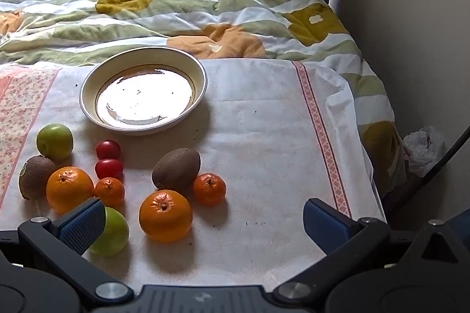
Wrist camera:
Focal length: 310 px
If someone slid the big orange @ (x=166, y=212) over to the bowl @ (x=142, y=90), would it travel up or down in the frame? Answer: up
Is the big orange @ (x=166, y=212) narrow enough for fingers limited to a 1 in opening? True or false? Answer: false
With the camera as the reference point, is the big orange @ (x=166, y=212) farther or closer than the bowl @ (x=142, y=90)? Answer: closer
Compared to the brown kiwi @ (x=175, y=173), which way vertically is the bowl @ (x=142, y=90) in the image, down or up? Answer: up
To place the bowl @ (x=142, y=90) at the horizontal centre of the image, should we move it left or right? Answer: right
